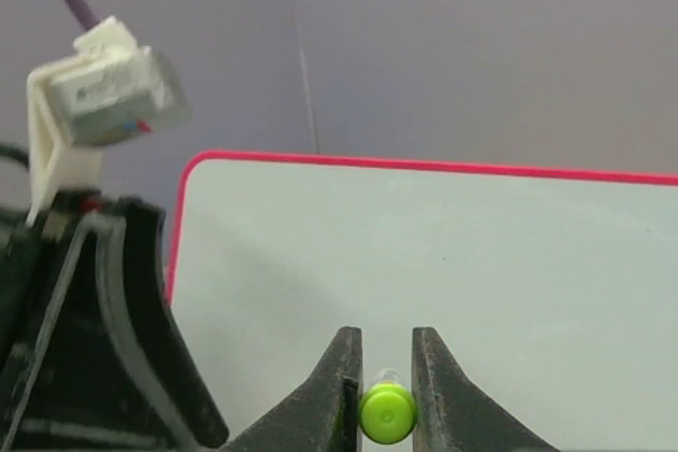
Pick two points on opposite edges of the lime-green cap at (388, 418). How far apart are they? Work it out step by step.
Physical span ≈ 1.0 cm
Edges: (388, 383), (388, 443)
Apparent span = 443 − 383 = 60 px
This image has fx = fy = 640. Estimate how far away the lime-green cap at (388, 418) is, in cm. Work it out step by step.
Depth = focal length × physical span ÷ apparent span = 640 × 1.0 ÷ 60 = 10.7 cm
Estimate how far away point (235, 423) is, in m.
0.435
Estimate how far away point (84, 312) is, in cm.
22.3
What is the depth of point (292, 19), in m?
0.903
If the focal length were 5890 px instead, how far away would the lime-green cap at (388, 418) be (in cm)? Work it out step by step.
Depth = focal length × physical span ÷ apparent span = 5890 × 1.0 ÷ 60 = 98.2 cm
